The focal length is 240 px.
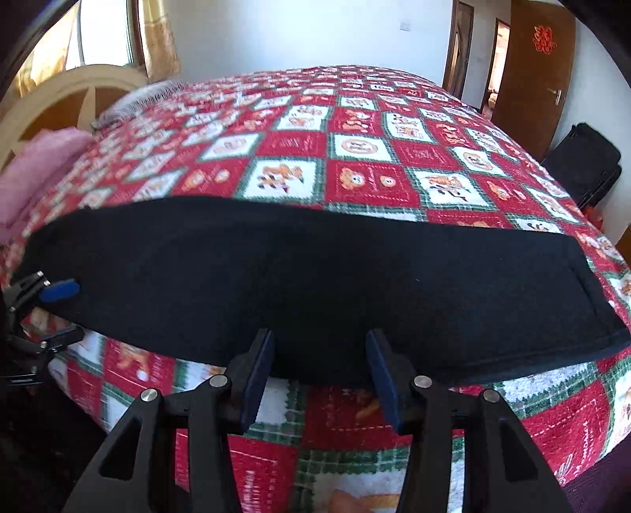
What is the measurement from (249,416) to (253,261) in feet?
0.381

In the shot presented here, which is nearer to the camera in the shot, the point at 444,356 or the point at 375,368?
the point at 375,368

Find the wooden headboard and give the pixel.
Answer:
(71, 95)

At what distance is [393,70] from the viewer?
95.2 cm

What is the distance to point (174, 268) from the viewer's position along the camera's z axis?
0.171 metres

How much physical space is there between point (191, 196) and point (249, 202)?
0.074 meters

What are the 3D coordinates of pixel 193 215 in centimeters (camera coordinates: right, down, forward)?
(-11.6, -5.2, 20.2)

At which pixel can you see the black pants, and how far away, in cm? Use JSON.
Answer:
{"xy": [316, 272], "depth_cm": 15.7}

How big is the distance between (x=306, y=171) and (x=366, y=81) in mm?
737

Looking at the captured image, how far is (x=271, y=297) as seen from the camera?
5.89 inches

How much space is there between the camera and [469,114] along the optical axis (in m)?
0.498

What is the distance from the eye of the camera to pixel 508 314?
0.125 metres

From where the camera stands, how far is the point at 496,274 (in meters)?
0.143

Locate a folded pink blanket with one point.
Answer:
(36, 170)

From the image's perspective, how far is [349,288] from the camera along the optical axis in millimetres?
149

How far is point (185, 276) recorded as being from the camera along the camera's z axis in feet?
0.544

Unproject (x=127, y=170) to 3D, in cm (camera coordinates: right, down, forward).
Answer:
(-36.2, -19.2, 32.4)

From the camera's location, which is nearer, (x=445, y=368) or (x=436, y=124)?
(x=445, y=368)

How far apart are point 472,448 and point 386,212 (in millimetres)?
193
